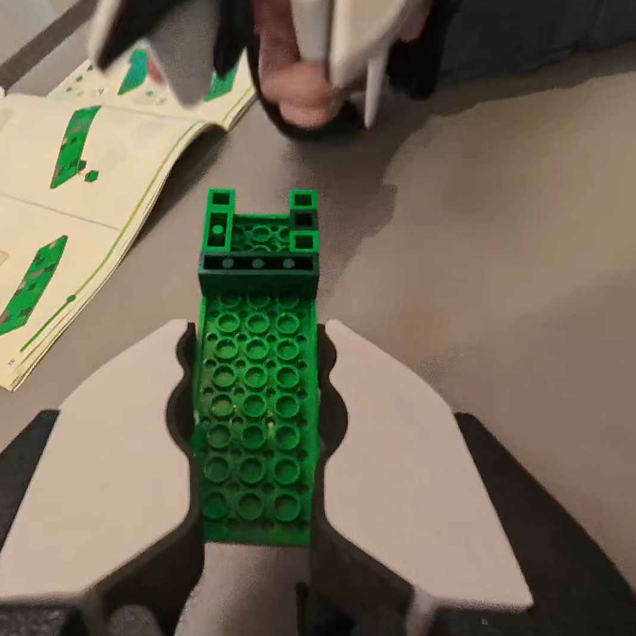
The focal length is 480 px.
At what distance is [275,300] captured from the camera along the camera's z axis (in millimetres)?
133

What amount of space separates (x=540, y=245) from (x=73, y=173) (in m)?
0.249

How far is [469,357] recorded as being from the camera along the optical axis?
18.2cm

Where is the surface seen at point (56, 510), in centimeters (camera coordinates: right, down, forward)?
(-4.0, 3.0, 6.6)

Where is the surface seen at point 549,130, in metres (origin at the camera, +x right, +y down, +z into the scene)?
(0.105, -0.085, 0.251)

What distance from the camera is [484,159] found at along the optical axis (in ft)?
0.804

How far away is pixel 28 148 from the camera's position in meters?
0.296

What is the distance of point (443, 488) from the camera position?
3.12 inches

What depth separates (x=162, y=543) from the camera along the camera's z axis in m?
0.063

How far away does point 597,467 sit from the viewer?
0.154 m

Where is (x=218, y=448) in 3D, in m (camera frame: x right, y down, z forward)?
(-0.024, 0.031, 0.107)

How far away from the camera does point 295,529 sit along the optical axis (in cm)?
10.1

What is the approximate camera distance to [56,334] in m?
0.214
